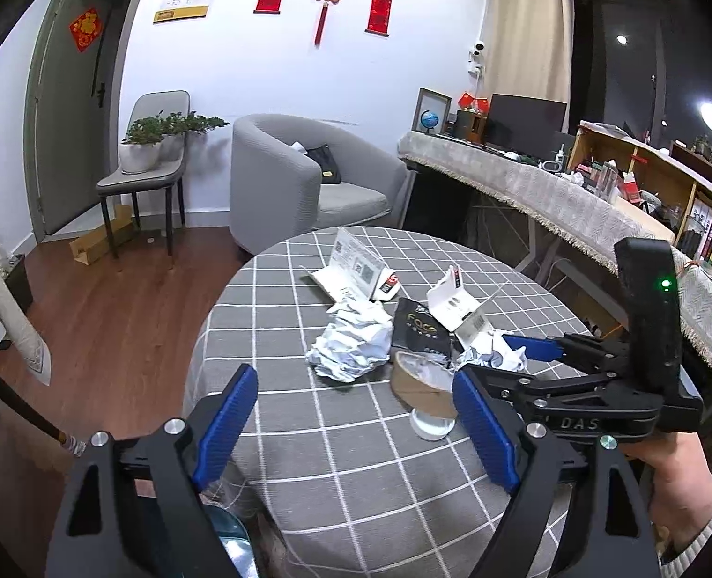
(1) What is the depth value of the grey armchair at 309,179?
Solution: 0.817 m.
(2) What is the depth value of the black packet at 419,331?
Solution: 0.238 m.
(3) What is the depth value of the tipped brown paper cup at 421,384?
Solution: 0.176 m.
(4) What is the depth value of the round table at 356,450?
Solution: 0.157 m.
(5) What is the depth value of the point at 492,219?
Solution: 1.539 m.
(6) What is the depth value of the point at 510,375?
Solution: 0.147 m.
